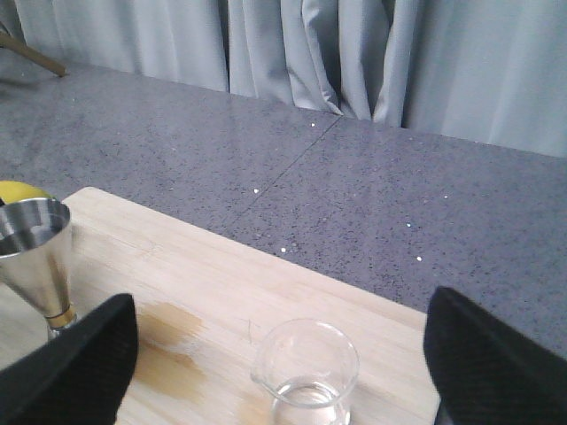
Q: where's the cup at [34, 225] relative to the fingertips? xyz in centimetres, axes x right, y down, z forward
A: [-13.2, -2.0, 11.0]
